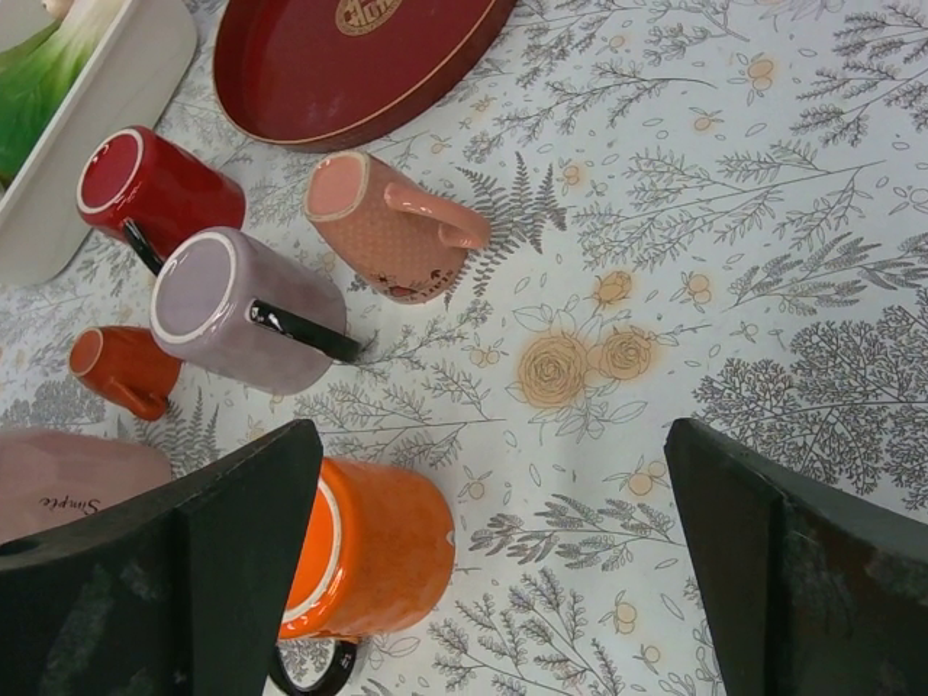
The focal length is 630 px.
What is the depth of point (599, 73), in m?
0.392
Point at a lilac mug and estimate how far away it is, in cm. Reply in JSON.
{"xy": [244, 312], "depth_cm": 34.6}
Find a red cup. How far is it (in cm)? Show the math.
Pixel: (154, 196)
Edges: (127, 243), (192, 155)
Apparent size = √((192 − 127)² + (243 − 155)²) = 109 px
Real size ≈ 8.0 cm
Distance = focal length × real size / apparent size = 630 × 8.0 / 109 = 46.2 cm
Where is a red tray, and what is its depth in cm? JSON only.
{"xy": [334, 68], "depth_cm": 50.2}
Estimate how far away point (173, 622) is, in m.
0.083
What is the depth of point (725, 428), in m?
0.298
